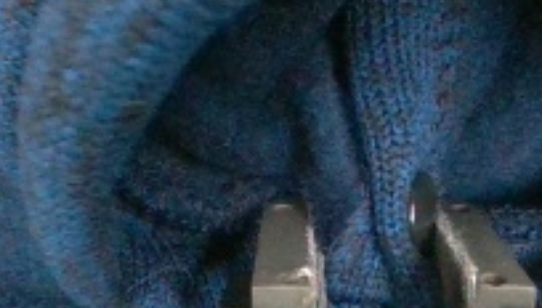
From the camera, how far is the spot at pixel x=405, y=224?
roughly 3.6 in
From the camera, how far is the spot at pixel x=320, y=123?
roughly 3.6 in
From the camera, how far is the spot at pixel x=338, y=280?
roughly 3.6 in
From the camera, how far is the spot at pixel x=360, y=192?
roughly 3.6 in
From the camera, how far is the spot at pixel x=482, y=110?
roughly 3.7 in
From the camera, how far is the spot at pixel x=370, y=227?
roughly 3.6 in
